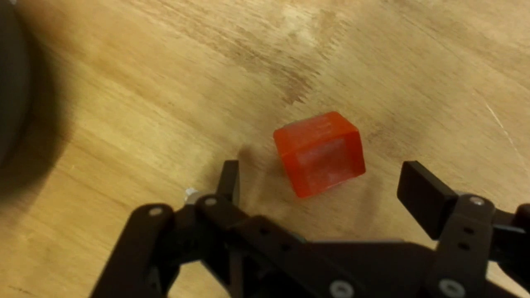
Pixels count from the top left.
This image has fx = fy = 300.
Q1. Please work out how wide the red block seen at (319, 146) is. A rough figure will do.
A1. 4 cm

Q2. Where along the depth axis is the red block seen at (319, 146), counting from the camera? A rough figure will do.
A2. 15 cm

